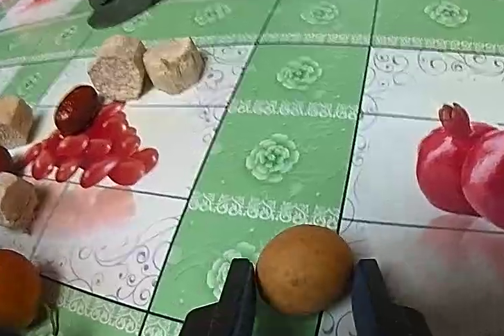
1. What would you say the width of the yellow-brown fruit is? A rough figure will do.
3 centimetres
2. How far away from the viewer does the yellow-brown fruit sit? A rough figure will do.
11 centimetres
